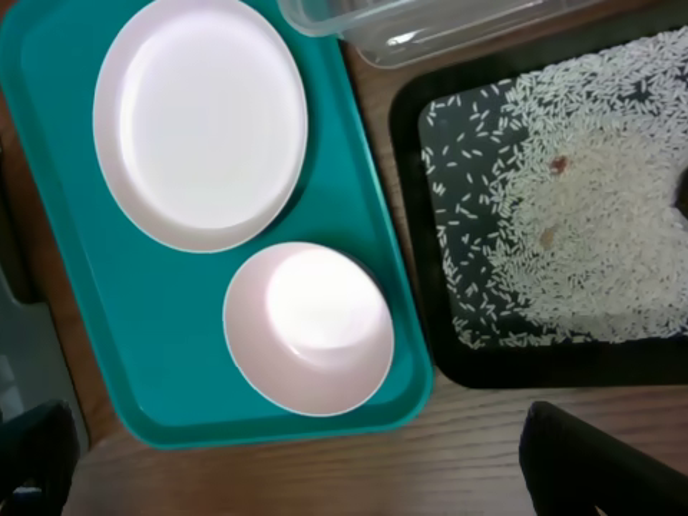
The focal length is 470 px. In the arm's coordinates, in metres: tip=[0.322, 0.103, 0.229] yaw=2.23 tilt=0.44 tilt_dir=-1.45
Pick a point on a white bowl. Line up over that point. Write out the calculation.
White bowl: pixel (308, 324)
Going straight down, the gripper lands at: (431, 242)
Offset right in the picture ≈ -0.086 m
Offset up in the picture ≈ -0.070 m
Picture right, in the arm's axes = (cos(yaw), sin(yaw)) = (cos(2.23), sin(2.23)) = (-0.612, 0.790)
Picture up, in the arm's axes = (-sin(yaw), cos(yaw)) = (-0.790, -0.612)
Move = offset right × picture right + offset up × picture up = -0.086 × (-0.612, 0.790) + (-0.070) × (-0.790, -0.612) = (0.108, -0.025) m
Goal = tip + move = (0.322, 0.103) + (0.108, -0.025) = (0.430, 0.078) m
Distance to move = √(0.108² + (-0.025)²) = 0.111 m
Already lined up (within 0.02 m)? 0.111 ≥ 0.02, so no
